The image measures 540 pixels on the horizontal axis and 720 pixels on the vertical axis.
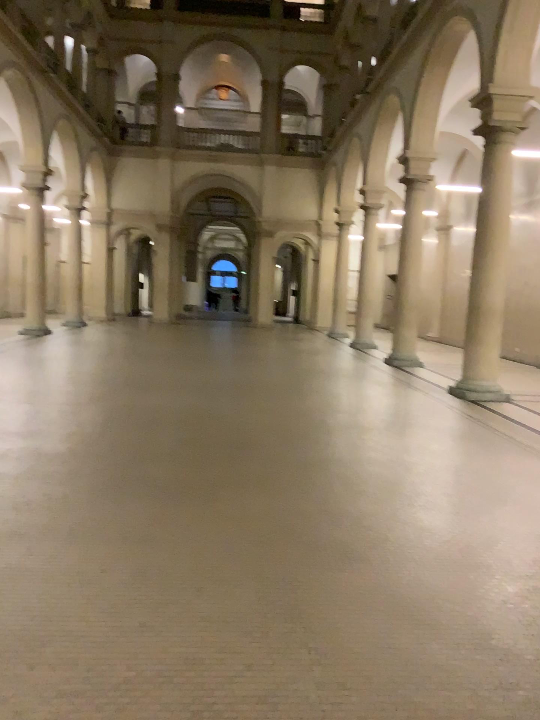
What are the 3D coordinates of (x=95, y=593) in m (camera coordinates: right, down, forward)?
(-0.84, 1.17, 2.90)

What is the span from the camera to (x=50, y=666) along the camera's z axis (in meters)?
2.35

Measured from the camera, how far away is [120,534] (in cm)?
357

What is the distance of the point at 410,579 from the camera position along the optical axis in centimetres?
319

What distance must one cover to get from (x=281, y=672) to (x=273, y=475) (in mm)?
2465

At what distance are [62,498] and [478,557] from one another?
8.93ft

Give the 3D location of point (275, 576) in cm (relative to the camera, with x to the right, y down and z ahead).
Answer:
(4, 118, 315)

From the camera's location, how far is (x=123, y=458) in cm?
499

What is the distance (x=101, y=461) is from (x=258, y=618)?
2544 millimetres

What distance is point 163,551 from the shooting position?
3377mm

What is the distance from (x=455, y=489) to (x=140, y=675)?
10.0ft

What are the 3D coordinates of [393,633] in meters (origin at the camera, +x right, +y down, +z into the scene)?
(0.56, 1.26, 2.69)

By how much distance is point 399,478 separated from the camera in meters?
4.88

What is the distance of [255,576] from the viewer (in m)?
3.14

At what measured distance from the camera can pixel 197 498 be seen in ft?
13.9

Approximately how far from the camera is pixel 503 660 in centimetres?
253
